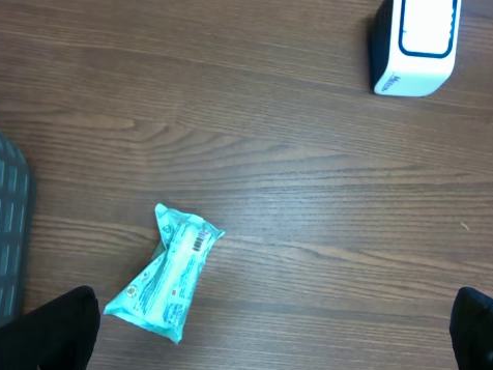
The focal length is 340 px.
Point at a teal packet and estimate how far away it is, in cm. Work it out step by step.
Pixel: (151, 304)
Endpoints: (141, 326), (188, 213)
Span in the image = sqrt((188 - 141)^2 + (326 - 213)^2) = 122 px
Physical span: about 12.2 cm
Distance = focal length * physical span / span in the image = 340 * 12.2 / 122 = 34.0 cm
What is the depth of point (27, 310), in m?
0.345
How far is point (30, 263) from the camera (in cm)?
35.3
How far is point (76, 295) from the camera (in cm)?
8.6
